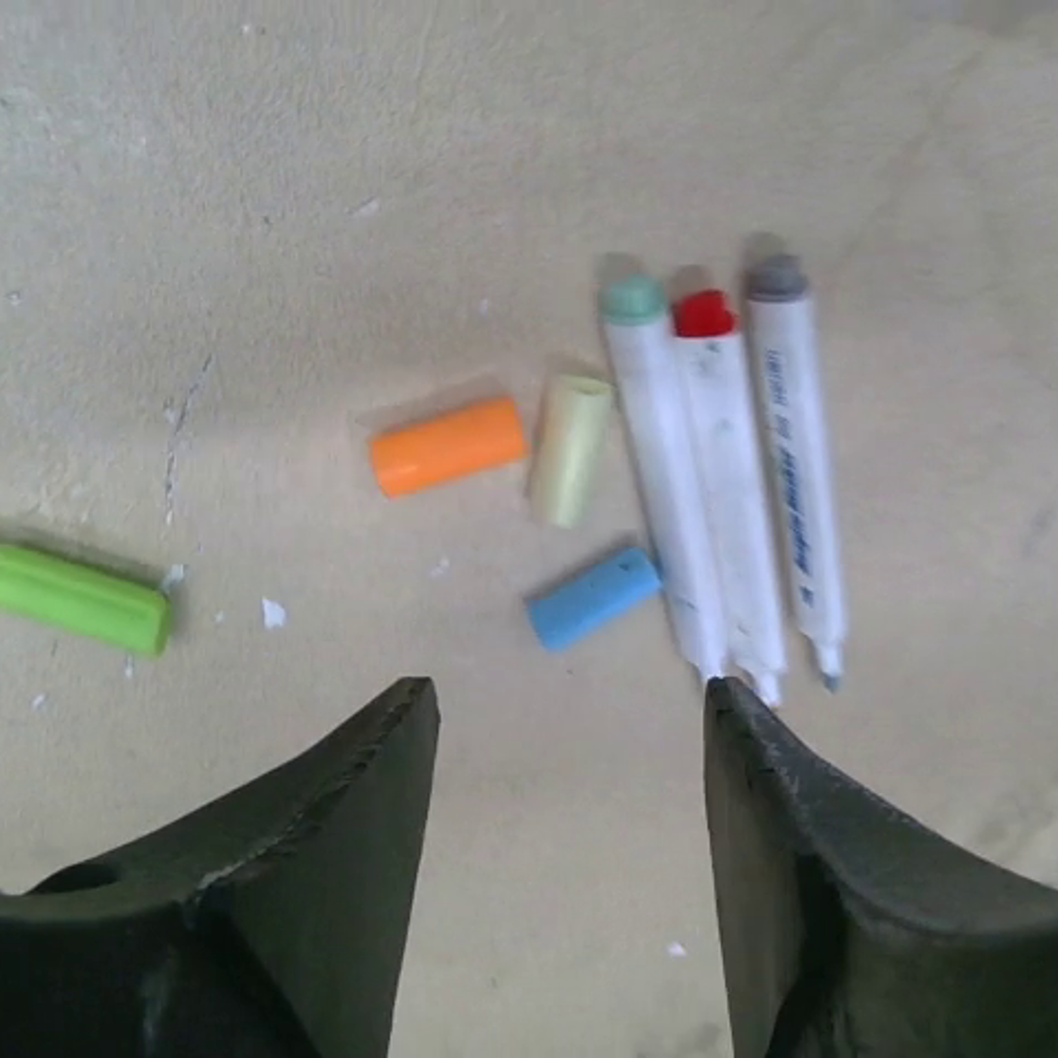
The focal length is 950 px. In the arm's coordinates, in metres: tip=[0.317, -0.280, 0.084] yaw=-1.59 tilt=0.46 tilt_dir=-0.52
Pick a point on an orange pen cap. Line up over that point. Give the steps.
Orange pen cap: pixel (470, 439)
Where the gripper would land: (516, 518)
Error right in the image ≈ -0.009 m
Error up in the image ≈ 0.023 m
Image right, in the arm's axes = (cos(yaw), sin(yaw)) = (cos(-1.59), sin(-1.59)) = (-0.019, -1.000)
Image up, in the arm's axes = (-sin(yaw), cos(yaw)) = (1.000, -0.019)
Move = error right · image right + error up · image up = -0.009 · (-0.019, -1.000) + 0.023 · (1.000, -0.019) = (0.023, 0.009) m
New position = tip + move = (0.317, -0.280) + (0.023, 0.009) = (0.340, -0.271) m
Length of the move = √(0.023² + 0.009²) = 0.025 m
Lined up already (within 0.02 m)? 0.025 ≥ 0.02, so no
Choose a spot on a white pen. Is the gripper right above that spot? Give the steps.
White pen: pixel (776, 276)
Where the gripper would land: (516, 518)
Error right in the image ≈ 0.053 m
Error up in the image ≈ 0.052 m
Image right, in the arm's axes = (cos(yaw), sin(yaw)) = (cos(-1.59), sin(-1.59)) = (-0.019, -1.000)
Image up, in the arm's axes = (-sin(yaw), cos(yaw)) = (1.000, -0.019)
Move = error right · image right + error up · image up = 0.053 · (-0.019, -1.000) + 0.052 · (1.000, -0.019) = (0.051, -0.054) m
New position = tip + move = (0.317, -0.280) + (0.051, -0.054) = (0.368, -0.334) m
Length of the move = √(0.051² + (-0.054)²) = 0.074 m
Lined up (within 0.02 m)? 0.074 ≥ 0.02, so no
